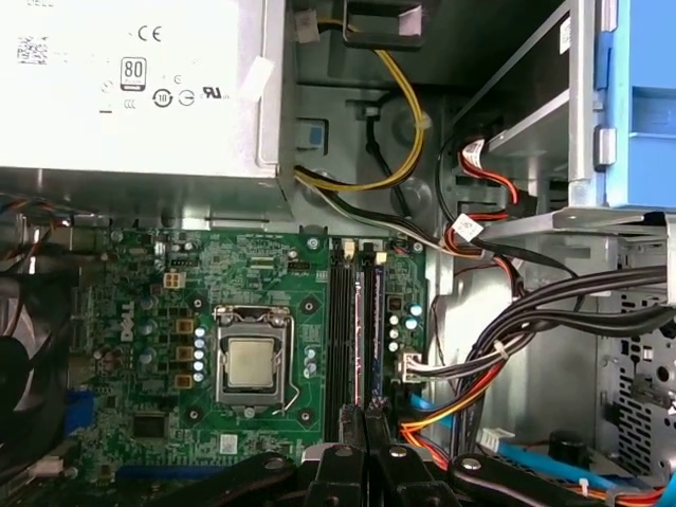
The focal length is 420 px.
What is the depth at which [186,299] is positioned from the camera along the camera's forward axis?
0.283 meters

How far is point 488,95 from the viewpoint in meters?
0.243

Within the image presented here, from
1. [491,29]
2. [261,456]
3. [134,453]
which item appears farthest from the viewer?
[134,453]

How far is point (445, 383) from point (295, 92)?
0.744ft

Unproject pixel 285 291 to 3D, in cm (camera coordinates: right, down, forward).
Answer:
(-3.6, 2.6, 28.8)

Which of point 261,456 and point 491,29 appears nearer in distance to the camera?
point 261,456

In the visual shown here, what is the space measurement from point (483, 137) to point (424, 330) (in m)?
0.140

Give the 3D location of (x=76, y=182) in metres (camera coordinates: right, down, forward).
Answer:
(-0.107, -0.029, 0.170)

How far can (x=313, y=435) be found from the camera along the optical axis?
28.3 cm

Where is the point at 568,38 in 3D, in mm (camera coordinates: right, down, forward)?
(91, -85, 165)

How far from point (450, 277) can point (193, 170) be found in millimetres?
207

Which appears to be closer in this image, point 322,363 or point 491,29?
point 491,29

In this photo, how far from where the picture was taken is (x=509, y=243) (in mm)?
234

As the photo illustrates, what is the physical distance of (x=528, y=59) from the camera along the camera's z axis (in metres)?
0.197

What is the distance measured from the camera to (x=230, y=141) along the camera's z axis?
147 millimetres

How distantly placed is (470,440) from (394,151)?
0.198 m

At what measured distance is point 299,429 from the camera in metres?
0.285

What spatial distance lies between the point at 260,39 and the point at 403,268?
18.4 cm

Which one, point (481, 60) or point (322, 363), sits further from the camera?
point (322, 363)

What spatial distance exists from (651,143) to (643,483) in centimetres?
22.7

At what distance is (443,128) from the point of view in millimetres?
305

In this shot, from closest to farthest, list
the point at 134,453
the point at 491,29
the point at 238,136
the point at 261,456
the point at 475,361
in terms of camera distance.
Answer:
the point at 261,456
the point at 238,136
the point at 491,29
the point at 475,361
the point at 134,453

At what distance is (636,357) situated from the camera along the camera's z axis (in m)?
0.292
